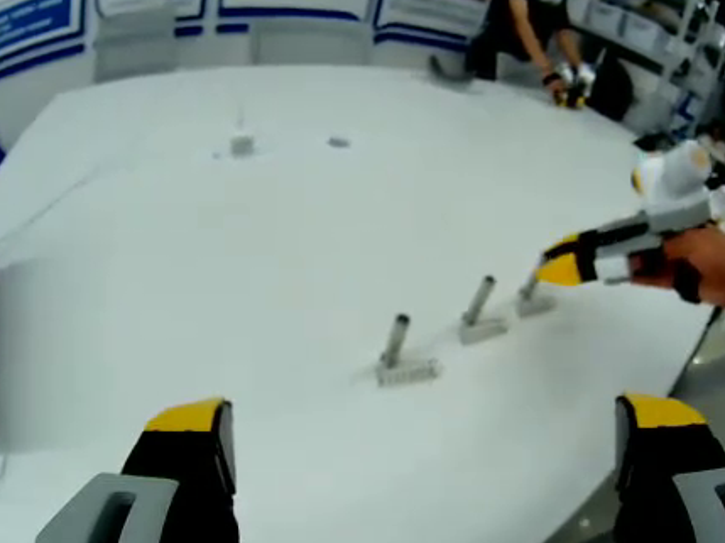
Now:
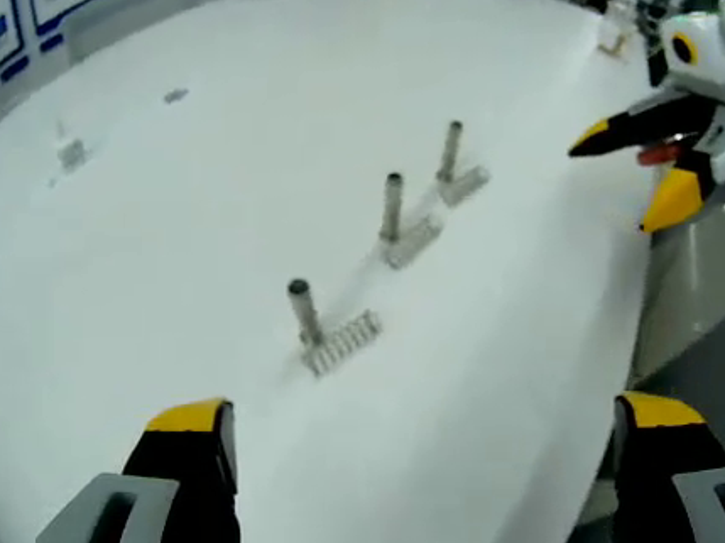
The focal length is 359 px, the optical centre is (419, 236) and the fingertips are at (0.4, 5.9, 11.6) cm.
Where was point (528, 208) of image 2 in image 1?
[577, 339]
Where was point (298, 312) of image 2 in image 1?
[391, 336]
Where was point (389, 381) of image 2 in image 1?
[429, 411]
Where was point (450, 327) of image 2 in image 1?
[487, 395]
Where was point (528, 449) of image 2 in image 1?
[521, 496]
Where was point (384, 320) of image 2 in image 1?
[444, 371]
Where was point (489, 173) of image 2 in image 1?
[557, 304]
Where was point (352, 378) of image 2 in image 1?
[406, 399]
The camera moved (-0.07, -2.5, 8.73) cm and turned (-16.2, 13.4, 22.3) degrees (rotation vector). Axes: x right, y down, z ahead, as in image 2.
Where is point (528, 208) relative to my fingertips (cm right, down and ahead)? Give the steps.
Same point in image 1: (577, 339)
Lens distortion: too large to triangulate
Depth ≈ 31.4 cm
Right of the camera ≈ 9.8 cm
Down from the camera ≈ -2.5 cm
Offset = (right, down, depth) − fingertips = (9.8, -2.5, 31.4) − (0.4, 5.9, 11.6) = (9.4, -8.4, 19.8) cm
Between the fingers? no
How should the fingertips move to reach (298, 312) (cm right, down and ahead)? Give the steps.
Same point in image 1: (391, 336)
Lens distortion: small
With the camera's turn undone = (391, 336) rotated by (16.2, -13.4, -22.3) degrees = (329, 255)
Parallax in y = 255 − 312 = -57 px
Pixels from centre = 255 − 236 = 19 px
Depth = (focal length × move down − pixels from centre × move ahead) ÷ parallax = (359 × (-2.5) − 19 × 8.73) ÷ (-57) = (-897.5 − 165.87) ÷ (-57) = -1063.37 ÷ (-57) = 18.7 cm
Right of the camera ≈ -6.6 cm
Down from the camera ≈ 4.1 cm
Offset = (right, down, depth) − fingertips = (-6.6, 4.1, 18.7) − (0.4, 5.9, 11.6) = (-7.0, -1.8, 7.1) cm
Between the fingers? no
